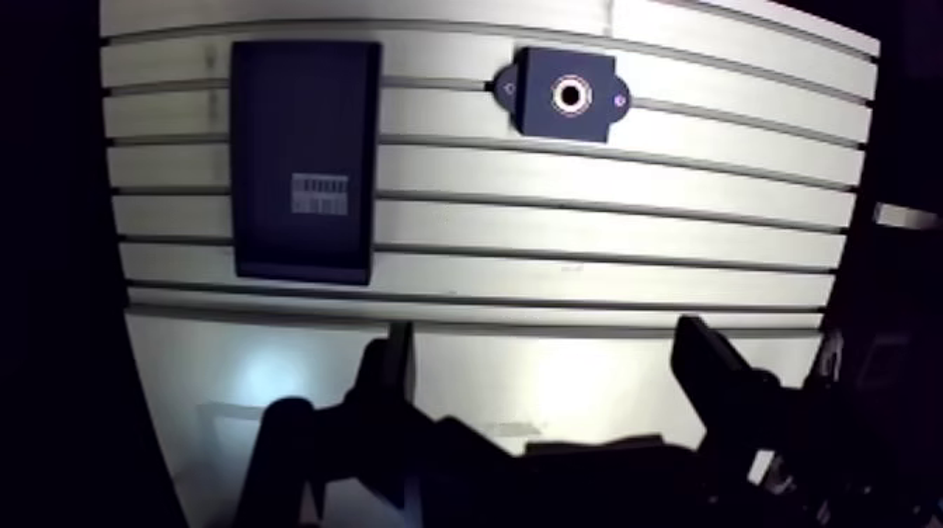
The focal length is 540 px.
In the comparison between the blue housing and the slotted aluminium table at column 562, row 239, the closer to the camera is the blue housing.
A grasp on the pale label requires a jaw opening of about 0.03 m.
